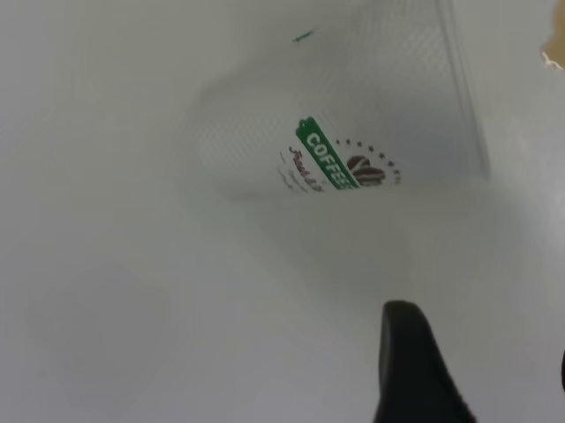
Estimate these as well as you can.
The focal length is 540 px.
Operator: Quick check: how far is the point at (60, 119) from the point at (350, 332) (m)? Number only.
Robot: 0.219
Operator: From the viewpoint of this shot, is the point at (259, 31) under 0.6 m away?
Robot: Yep
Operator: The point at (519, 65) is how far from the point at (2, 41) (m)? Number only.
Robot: 0.302
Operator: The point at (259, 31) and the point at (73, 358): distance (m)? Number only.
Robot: 0.240
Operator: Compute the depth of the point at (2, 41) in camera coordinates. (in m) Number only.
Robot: 0.338
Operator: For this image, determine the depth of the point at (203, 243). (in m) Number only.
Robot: 0.327
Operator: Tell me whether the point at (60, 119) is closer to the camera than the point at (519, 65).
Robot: Nope
